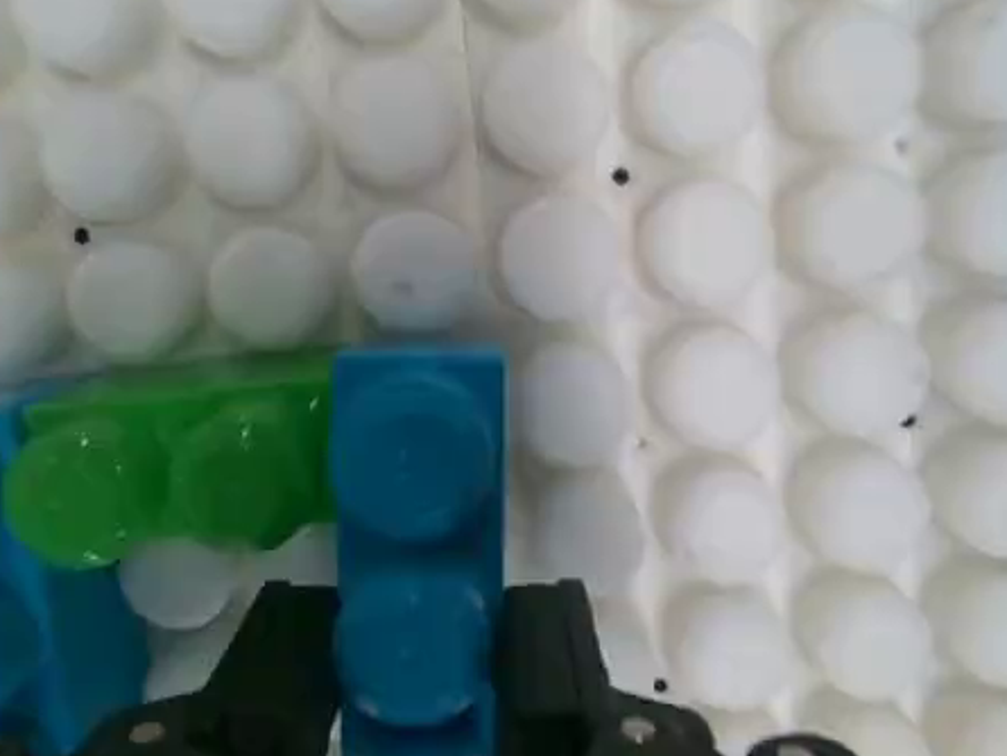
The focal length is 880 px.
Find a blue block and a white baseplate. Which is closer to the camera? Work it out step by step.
Blue block: pixel (419, 415), depth: about 12.3 cm
White baseplate: pixel (646, 93), depth: about 17.9 cm
Compare the depths: 12.3 < 17.9
Answer: blue block
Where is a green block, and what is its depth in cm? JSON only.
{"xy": [209, 453], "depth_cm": 15.4}
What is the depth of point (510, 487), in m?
0.205
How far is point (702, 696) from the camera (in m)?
0.202
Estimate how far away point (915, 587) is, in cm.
20.9
